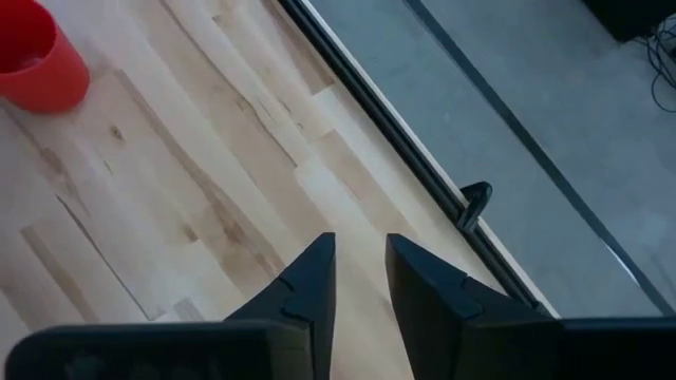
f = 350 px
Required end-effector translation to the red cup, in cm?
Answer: 27.8 cm left, 5.0 cm up and 23.4 cm forward
